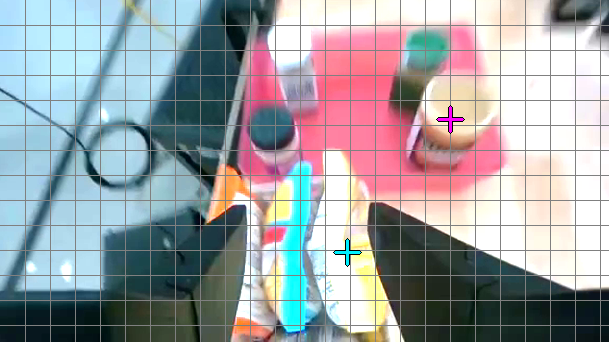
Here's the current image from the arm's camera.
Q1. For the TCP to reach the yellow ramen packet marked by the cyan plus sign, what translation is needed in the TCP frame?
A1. Right 1.5 inches, down 3.2 inches, forward 3.7 inches

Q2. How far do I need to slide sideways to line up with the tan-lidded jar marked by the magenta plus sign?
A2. Right 5.3 inches

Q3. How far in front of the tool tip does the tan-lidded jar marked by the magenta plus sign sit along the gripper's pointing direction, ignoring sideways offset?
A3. Approx. 7.0 inches

